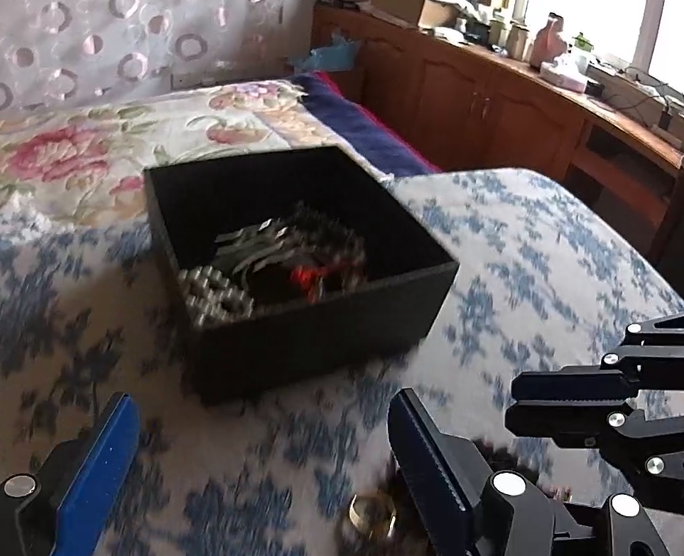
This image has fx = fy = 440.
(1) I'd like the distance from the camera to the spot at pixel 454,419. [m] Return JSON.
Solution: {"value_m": 0.206}
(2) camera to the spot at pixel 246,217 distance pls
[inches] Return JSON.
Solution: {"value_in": 10.6}
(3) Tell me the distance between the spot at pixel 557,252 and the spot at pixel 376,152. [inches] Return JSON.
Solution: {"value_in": 31.8}
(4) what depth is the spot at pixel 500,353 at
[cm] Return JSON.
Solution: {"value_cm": 24.6}
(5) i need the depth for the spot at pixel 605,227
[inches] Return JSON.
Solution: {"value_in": 16.0}
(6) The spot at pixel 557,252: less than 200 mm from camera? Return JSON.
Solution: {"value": false}
